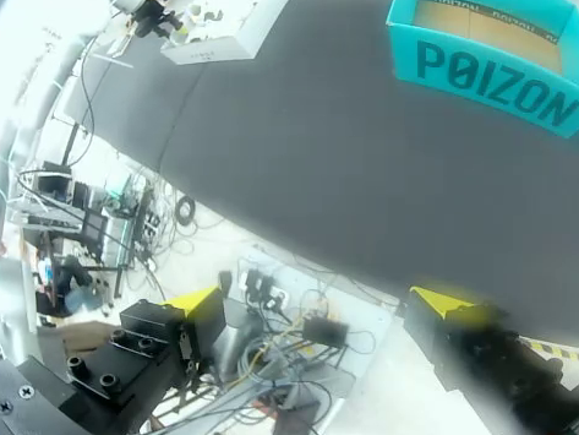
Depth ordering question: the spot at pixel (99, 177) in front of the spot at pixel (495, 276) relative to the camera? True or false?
False.
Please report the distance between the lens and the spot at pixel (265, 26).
The z-distance from the camera to the spot at pixel (265, 26) is 56.4 cm.
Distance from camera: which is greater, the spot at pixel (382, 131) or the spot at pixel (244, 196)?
For the spot at pixel (382, 131) versus the spot at pixel (244, 196), the deeper object is the spot at pixel (244, 196).
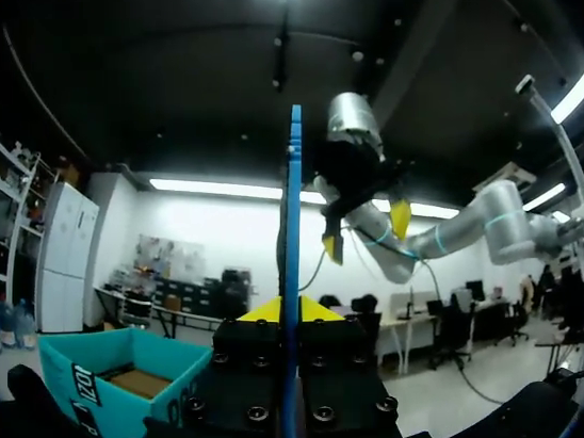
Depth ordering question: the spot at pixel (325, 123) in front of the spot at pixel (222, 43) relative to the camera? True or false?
False.
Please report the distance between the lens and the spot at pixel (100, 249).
The z-distance from the camera to the spot at pixel (100, 249) is 240.1 cm.
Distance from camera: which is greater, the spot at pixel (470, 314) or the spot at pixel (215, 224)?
For the spot at pixel (470, 314) versus the spot at pixel (215, 224), the deeper object is the spot at pixel (215, 224).
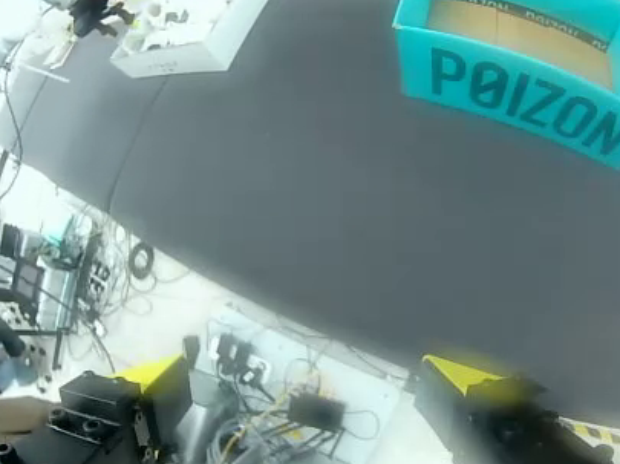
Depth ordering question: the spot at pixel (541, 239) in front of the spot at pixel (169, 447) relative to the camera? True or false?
True.
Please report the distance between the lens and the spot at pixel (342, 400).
The z-distance from the camera to the spot at pixel (342, 400) is 102.2 cm.
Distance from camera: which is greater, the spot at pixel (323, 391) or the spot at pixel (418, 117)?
For the spot at pixel (323, 391) versus the spot at pixel (418, 117), the deeper object is the spot at pixel (323, 391).
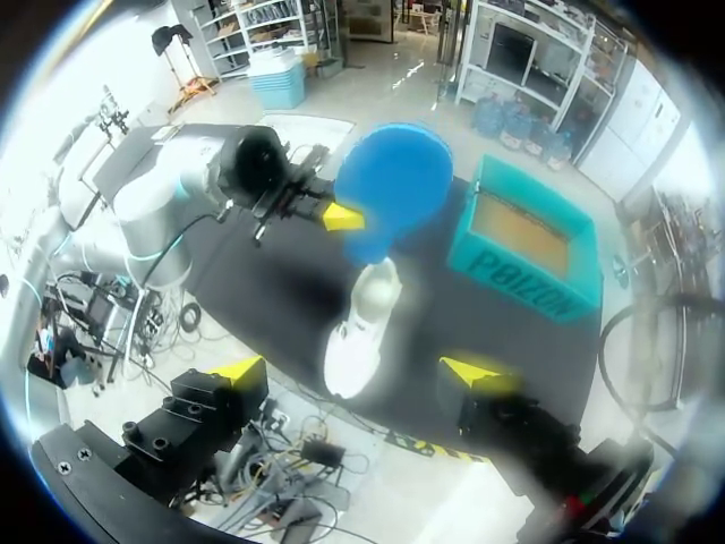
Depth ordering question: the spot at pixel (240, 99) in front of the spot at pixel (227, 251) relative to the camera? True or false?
False.
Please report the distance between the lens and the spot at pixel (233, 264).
The z-distance from the camera to the spot at pixel (233, 264) is 59.0 cm.
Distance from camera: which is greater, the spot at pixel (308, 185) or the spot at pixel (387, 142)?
For the spot at pixel (308, 185) versus the spot at pixel (387, 142), the deeper object is the spot at pixel (308, 185).
